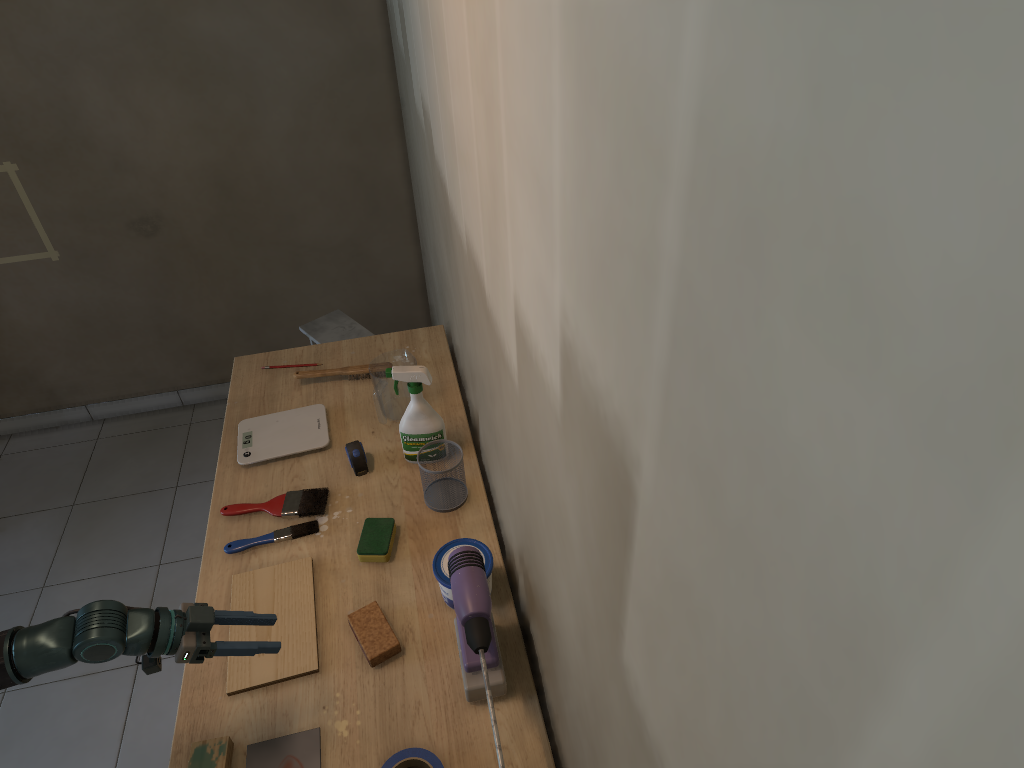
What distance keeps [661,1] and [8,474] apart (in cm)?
350.9

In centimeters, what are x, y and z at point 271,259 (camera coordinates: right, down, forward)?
(-101.3, -52.4, 295.2)

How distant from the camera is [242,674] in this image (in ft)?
4.13

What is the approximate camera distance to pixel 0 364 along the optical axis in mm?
2979

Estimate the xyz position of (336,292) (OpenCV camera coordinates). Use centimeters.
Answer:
(-77.8, -40.6, 311.0)

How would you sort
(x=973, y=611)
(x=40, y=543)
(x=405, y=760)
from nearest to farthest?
(x=973, y=611)
(x=405, y=760)
(x=40, y=543)

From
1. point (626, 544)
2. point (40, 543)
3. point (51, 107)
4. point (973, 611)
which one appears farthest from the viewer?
point (40, 543)

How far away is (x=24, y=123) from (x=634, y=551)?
2.85m

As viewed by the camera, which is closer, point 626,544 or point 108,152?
point 626,544

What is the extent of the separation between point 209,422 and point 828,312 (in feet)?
10.88

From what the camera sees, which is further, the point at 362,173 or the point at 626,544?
the point at 362,173

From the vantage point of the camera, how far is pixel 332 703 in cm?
122.3

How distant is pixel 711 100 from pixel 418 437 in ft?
4.56

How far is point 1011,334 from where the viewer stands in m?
0.16

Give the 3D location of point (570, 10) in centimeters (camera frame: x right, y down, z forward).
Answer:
(3.6, -23.0, 43.2)

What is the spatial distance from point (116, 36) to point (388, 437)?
5.785ft

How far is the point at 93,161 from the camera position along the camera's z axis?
257.7 cm

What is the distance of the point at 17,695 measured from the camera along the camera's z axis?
2.20 metres

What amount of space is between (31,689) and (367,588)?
5.145 ft

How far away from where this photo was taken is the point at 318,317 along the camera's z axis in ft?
10.39

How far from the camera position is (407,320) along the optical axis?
327.5cm

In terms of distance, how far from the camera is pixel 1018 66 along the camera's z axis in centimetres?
14.5

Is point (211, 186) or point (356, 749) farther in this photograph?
point (211, 186)
